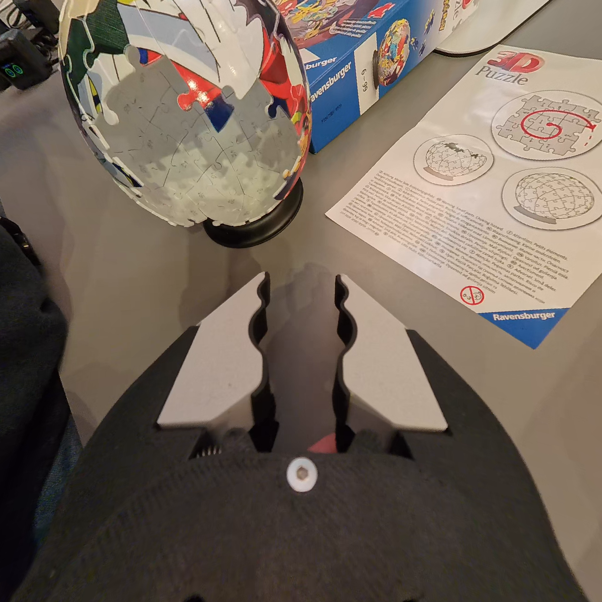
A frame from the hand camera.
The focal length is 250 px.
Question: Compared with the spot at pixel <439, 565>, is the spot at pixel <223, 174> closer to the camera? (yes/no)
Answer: no

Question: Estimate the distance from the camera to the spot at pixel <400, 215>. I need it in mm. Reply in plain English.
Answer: 175 millimeters from the camera.

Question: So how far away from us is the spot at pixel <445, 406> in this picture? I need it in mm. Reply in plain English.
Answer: About 67 millimeters.

